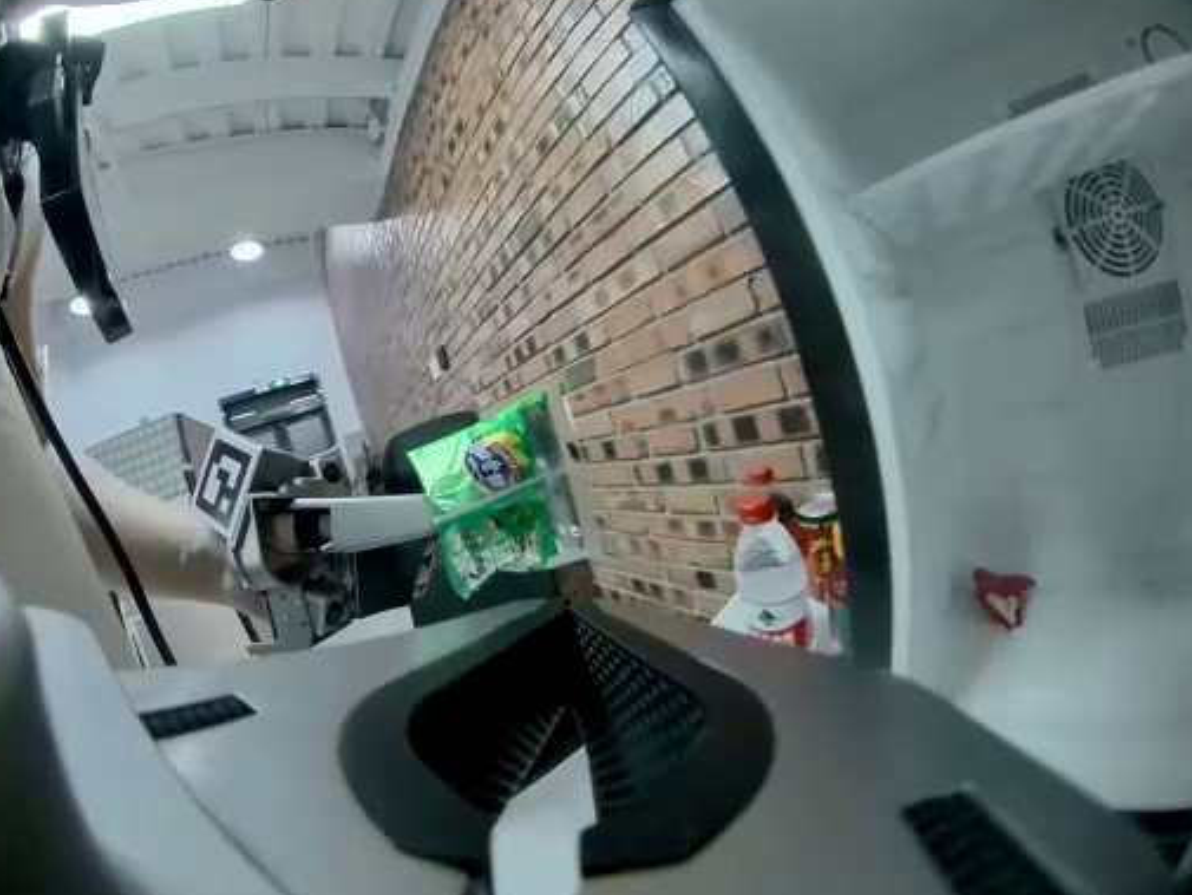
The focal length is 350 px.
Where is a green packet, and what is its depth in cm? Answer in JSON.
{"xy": [482, 478], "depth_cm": 18.4}
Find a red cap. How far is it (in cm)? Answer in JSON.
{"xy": [754, 506], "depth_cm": 26.5}
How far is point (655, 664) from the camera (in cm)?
6.6
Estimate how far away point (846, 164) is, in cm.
14.4
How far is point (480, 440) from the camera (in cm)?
18.8
